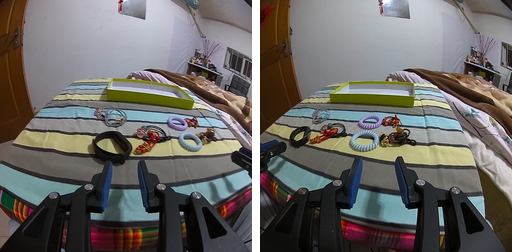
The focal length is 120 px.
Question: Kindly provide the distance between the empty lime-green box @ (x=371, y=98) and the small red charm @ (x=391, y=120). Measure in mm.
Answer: about 112 mm

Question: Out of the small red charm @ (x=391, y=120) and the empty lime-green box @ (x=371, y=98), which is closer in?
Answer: the small red charm

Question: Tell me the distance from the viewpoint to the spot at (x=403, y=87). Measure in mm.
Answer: about 449 mm

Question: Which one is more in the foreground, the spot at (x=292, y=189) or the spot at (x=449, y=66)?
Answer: the spot at (x=292, y=189)

